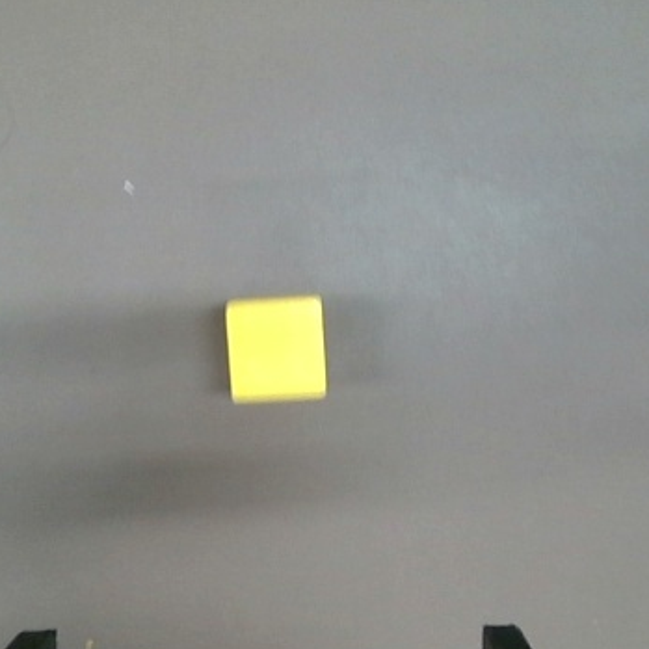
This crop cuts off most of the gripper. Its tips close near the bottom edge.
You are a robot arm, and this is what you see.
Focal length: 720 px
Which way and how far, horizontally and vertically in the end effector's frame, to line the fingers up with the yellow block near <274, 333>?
1.0 centimetres left and 5.8 centimetres up

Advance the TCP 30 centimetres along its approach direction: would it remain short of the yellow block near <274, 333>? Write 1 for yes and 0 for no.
0

